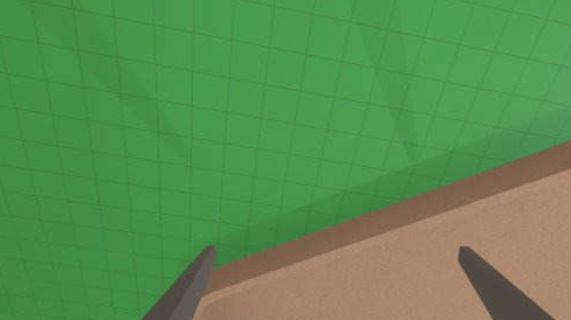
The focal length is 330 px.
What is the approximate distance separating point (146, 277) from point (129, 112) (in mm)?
91

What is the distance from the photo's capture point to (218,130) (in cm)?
13.9

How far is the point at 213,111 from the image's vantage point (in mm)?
135

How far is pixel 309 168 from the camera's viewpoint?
14.3 cm

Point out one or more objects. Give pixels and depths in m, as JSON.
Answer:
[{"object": "tray", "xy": [424, 300], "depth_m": 0.169}]

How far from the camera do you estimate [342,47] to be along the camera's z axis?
0.396ft

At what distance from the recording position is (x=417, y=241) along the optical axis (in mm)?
152

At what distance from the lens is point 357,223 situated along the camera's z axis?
0.147m

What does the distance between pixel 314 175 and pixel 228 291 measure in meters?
0.068

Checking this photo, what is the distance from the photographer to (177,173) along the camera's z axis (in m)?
0.149

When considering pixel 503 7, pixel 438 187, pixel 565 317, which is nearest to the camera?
pixel 503 7

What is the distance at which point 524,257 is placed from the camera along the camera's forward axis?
152 mm

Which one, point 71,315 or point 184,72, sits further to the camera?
point 71,315

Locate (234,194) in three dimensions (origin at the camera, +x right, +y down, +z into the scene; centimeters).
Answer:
(-2.3, 1.6, 15.1)

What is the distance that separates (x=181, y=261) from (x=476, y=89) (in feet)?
0.520

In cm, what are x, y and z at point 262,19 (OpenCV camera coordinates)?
(-0.8, -5.0, 11.9)

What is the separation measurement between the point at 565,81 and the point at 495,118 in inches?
1.11

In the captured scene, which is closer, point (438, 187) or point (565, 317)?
point (438, 187)
